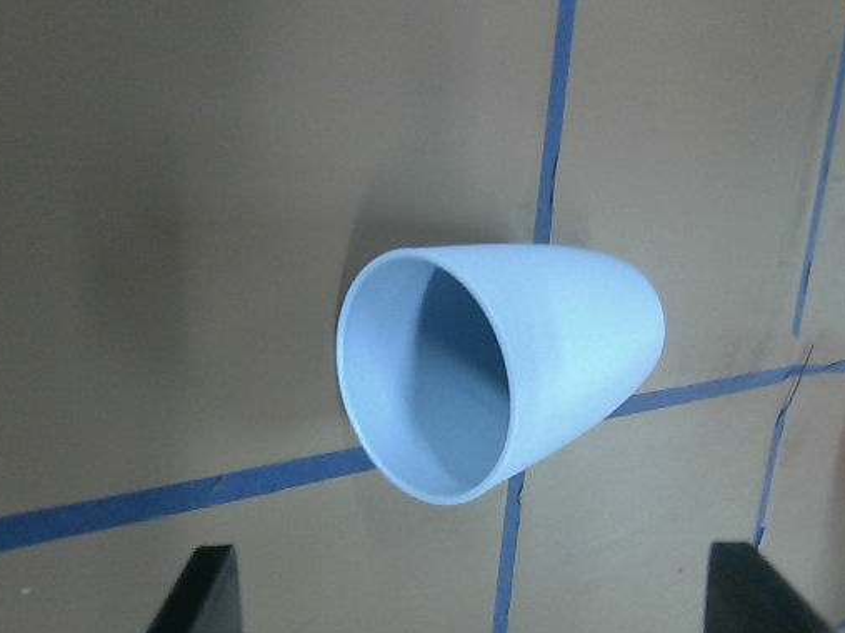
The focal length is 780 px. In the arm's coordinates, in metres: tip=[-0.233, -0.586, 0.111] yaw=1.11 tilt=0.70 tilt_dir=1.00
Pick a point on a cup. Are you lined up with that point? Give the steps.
Cup: pixel (504, 322)
Where the gripper would land if lowered vertically: (222, 415)
Offset right in the image: about 0.053 m
Offset up in the image: about 0.034 m
Image right, in the arm's axes = (cos(yaw), sin(yaw)) = (cos(1.11), sin(1.11)) = (0.445, 0.896)
Image up, in the arm's axes = (-sin(yaw), cos(yaw)) = (-0.896, 0.445)
Move = offset right * image right + offset up * image up = 0.053 * (0.445, 0.896) + 0.034 * (-0.896, 0.445) = (-0.007, 0.063) m
Goal = tip + move = (-0.233, -0.586) + (-0.007, 0.063) = (-0.240, -0.523) m
Length of the move = sqrt((-0.007)^2 + 0.063^2) = 0.063 m
Lined up (within 0.02 m)? 0.063 >= 0.02, so no
